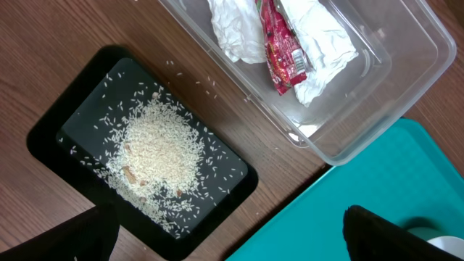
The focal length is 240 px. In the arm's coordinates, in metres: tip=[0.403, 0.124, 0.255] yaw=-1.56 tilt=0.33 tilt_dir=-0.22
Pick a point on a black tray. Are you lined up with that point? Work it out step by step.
Black tray: pixel (43, 137)
Where the gripper would land: (218, 129)
Offset right in the image ≈ -0.242 m
Offset up in the image ≈ -0.008 m
Image right, in the arm's axes = (cos(yaw), sin(yaw)) = (cos(-1.56), sin(-1.56)) = (0.011, -1.000)
Image up, in the arm's axes = (-sin(yaw), cos(yaw)) = (1.000, 0.011)
Move = offset right * image right + offset up * image up = -0.242 * (0.011, -1.000) + (-0.008) * (1.000, 0.011) = (-0.011, 0.242) m
New position = tip + move = (0.403, 0.124) + (-0.011, 0.242) = (0.392, 0.366) m
Distance to move = sqrt((-0.011)^2 + 0.242^2) = 0.242 m
Lined up (within 0.02 m)? 0.242 >= 0.02, so no
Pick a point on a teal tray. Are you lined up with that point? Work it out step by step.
Teal tray: pixel (384, 181)
Where the gripper would land: (218, 129)
Offset right in the image ≈ 0.271 m
Offset up in the image ≈ -0.085 m
Image right, in the arm's axes = (cos(yaw), sin(yaw)) = (cos(-1.56), sin(-1.56)) = (0.011, -1.000)
Image up, in the arm's axes = (-sin(yaw), cos(yaw)) = (1.000, 0.011)
Move = offset right * image right + offset up * image up = 0.271 * (0.011, -1.000) + (-0.085) * (1.000, 0.011) = (-0.082, -0.272) m
New position = tip + move = (0.403, 0.124) + (-0.082, -0.272) = (0.321, -0.148) m
Distance to move = sqrt((-0.082)^2 + (-0.272)^2) = 0.284 m
Lined up (within 0.02 m)? 0.284 >= 0.02, so no
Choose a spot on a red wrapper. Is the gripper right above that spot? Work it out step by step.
Red wrapper: pixel (283, 51)
Where the gripper would land: (218, 129)
Offset right in the image ≈ 0.084 m
Offset up in the image ≈ 0.110 m
Image right, in the arm's axes = (cos(yaw), sin(yaw)) = (cos(-1.56), sin(-1.56)) = (0.011, -1.000)
Image up, in the arm's axes = (-sin(yaw), cos(yaw)) = (1.000, 0.011)
Move = offset right * image right + offset up * image up = 0.084 * (0.011, -1.000) + 0.110 * (1.000, 0.011) = (0.111, -0.083) m
New position = tip + move = (0.403, 0.124) + (0.111, -0.083) = (0.514, 0.041) m
Distance to move = sqrt(0.111^2 + (-0.083)^2) = 0.139 m
Lined up (within 0.02 m)? 0.139 >= 0.02, so no
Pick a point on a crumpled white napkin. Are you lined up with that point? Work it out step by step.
Crumpled white napkin: pixel (322, 43)
Where the gripper would land: (218, 129)
Offset right in the image ≈ 0.138 m
Offset up in the image ≈ 0.122 m
Image right, in the arm's axes = (cos(yaw), sin(yaw)) = (cos(-1.56), sin(-1.56)) = (0.011, -1.000)
Image up, in the arm's axes = (-sin(yaw), cos(yaw)) = (1.000, 0.011)
Move = offset right * image right + offset up * image up = 0.138 * (0.011, -1.000) + 0.122 * (1.000, 0.011) = (0.124, -0.137) m
New position = tip + move = (0.403, 0.124) + (0.124, -0.137) = (0.527, -0.013) m
Distance to move = sqrt(0.124^2 + (-0.137)^2) = 0.185 m
Lined up (within 0.02 m)? 0.185 >= 0.02, so no
